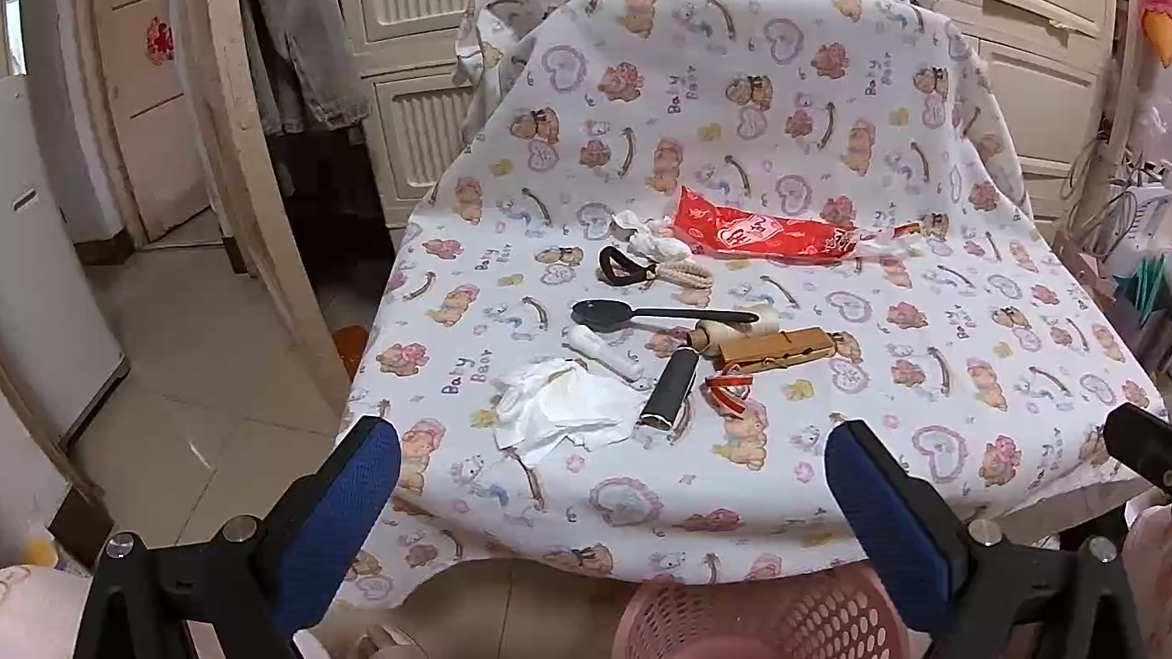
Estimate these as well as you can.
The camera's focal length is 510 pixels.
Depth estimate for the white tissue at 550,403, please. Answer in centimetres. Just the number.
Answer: 25.7
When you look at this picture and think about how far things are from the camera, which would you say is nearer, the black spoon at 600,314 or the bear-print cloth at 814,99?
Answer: black spoon
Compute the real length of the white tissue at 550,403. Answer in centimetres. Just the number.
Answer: 7.5
